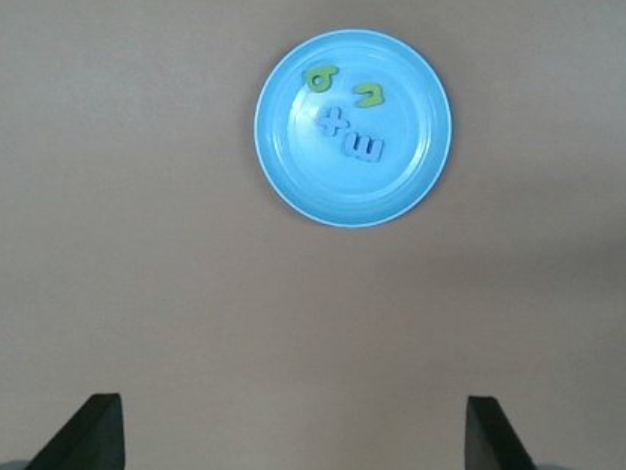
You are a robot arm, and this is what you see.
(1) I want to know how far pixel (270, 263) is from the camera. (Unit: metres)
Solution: 0.64 metres.
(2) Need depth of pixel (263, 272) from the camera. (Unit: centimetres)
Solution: 64 centimetres.
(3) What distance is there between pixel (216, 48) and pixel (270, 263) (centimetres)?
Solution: 23 centimetres.
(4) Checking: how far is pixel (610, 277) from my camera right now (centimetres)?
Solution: 63 centimetres.
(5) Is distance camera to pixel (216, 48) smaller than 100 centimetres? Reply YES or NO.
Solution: YES.
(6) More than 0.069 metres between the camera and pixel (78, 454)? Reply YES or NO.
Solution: YES.
